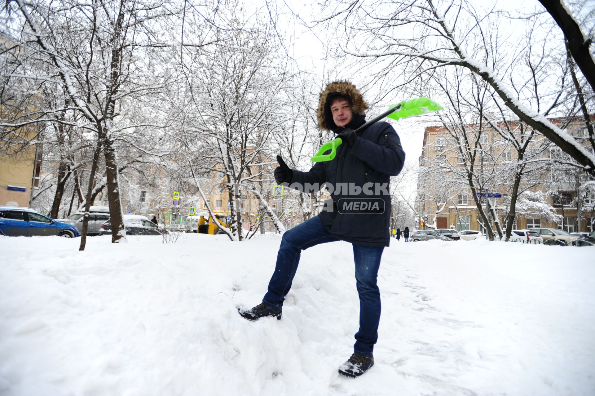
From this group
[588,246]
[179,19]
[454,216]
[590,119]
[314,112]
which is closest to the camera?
[179,19]

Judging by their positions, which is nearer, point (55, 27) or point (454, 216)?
point (55, 27)

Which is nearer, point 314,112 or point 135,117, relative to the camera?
point 135,117

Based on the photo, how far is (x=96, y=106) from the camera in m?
6.93

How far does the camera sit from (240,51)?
20.3 feet

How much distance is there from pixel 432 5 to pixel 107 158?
30.9 ft

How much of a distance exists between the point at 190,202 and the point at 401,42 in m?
37.7

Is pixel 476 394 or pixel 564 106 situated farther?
pixel 564 106

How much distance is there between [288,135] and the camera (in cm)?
1130

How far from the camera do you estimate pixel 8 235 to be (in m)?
11.8

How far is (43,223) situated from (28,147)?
4.12 meters

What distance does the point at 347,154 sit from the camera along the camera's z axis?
2424 millimetres

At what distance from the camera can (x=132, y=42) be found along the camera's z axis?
18.0ft

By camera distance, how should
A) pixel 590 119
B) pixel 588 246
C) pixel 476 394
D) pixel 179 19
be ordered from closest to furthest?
1. pixel 476 394
2. pixel 179 19
3. pixel 590 119
4. pixel 588 246

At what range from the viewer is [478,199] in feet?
50.6

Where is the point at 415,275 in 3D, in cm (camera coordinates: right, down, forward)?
(246, 162, 624)

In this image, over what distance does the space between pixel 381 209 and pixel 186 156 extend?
744 centimetres

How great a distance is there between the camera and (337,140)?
2.37 metres

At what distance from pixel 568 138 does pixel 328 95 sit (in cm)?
580

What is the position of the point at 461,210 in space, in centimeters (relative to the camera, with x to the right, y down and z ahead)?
(2302, 178, 4200)

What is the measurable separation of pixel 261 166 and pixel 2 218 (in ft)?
34.8

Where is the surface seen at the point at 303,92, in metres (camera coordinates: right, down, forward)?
(0.23, -3.75, 10.62)

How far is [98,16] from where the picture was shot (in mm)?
5523
